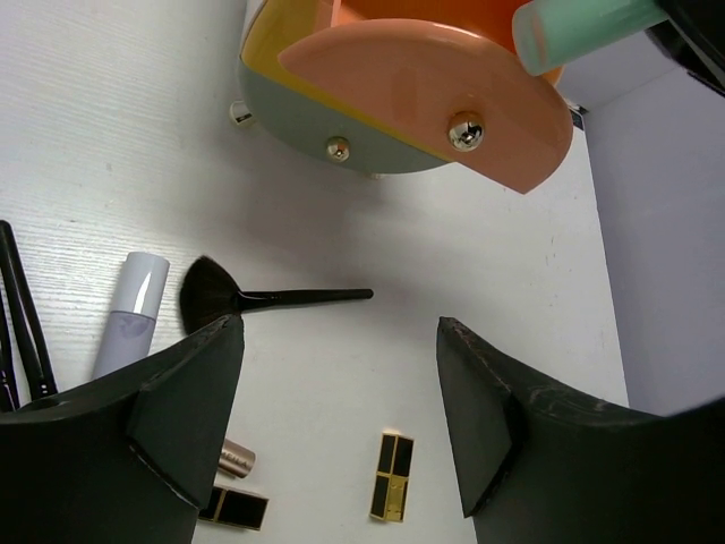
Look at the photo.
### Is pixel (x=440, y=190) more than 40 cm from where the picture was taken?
yes

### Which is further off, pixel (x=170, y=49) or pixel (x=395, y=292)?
pixel (x=395, y=292)

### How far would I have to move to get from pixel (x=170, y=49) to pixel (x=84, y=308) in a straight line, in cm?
24.0

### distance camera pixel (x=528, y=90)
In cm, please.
23.9

